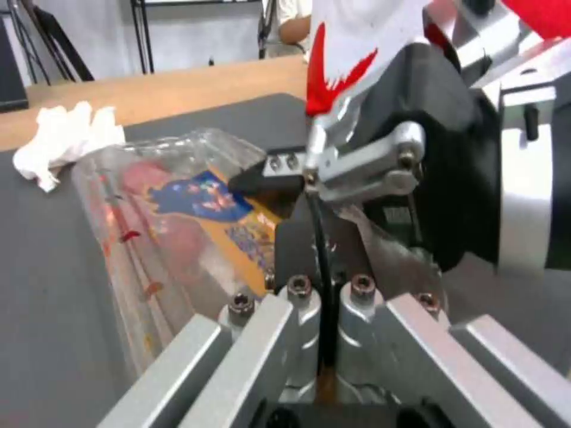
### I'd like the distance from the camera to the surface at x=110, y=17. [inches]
90.6 inches

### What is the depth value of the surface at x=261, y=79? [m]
0.540 meters

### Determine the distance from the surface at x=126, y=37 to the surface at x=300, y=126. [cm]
268.0 centimeters

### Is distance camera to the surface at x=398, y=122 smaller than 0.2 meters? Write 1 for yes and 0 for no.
1

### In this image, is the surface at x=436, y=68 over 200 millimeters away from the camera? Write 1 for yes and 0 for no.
0

